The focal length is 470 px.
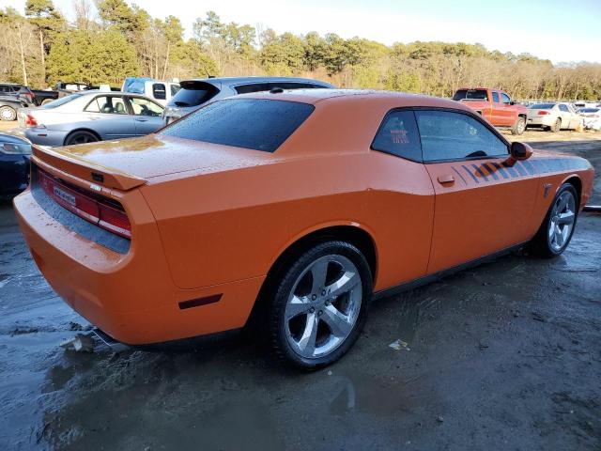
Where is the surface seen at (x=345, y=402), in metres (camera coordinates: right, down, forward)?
(0.23, 0.89, 2.38)

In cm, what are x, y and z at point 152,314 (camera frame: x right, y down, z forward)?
(-63, 38, 201)

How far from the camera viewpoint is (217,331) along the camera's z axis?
2.22 meters

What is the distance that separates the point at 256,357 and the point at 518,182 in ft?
8.01

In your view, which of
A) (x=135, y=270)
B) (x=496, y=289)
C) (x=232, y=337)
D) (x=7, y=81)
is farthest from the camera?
(x=7, y=81)

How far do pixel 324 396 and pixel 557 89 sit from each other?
67.7 meters

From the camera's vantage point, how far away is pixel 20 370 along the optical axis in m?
2.55

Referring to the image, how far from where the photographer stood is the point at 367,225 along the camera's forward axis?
2.63 meters

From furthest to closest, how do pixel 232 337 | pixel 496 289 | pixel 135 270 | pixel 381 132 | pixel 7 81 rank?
pixel 7 81
pixel 496 289
pixel 381 132
pixel 232 337
pixel 135 270

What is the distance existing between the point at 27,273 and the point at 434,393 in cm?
333

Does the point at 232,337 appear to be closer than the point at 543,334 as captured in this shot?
Yes

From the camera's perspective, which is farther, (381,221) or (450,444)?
(381,221)

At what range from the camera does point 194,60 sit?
48.4m

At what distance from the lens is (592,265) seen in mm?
4461

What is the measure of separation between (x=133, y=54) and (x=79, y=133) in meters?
35.0

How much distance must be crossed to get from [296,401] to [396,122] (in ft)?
5.82

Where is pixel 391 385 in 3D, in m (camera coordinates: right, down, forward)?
(0.49, 0.86, 2.52)

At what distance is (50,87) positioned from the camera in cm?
3712

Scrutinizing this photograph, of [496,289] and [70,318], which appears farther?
[496,289]

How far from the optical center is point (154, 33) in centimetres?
4616

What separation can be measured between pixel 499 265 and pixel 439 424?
8.24 feet

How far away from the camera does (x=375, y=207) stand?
265 centimetres

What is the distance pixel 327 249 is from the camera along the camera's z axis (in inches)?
97.3
